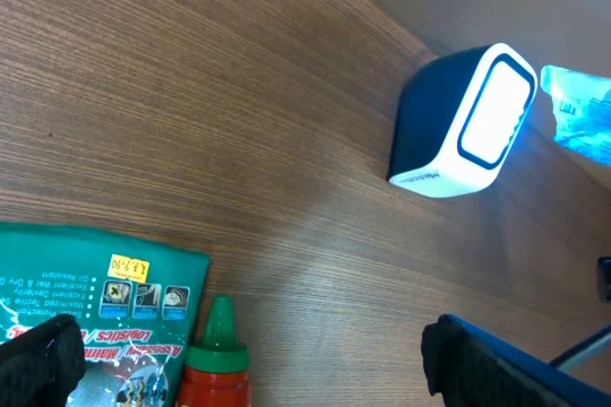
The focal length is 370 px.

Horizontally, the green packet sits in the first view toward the left.
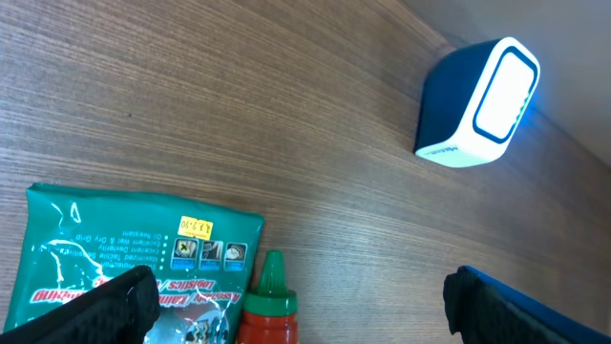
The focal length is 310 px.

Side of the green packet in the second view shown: left.
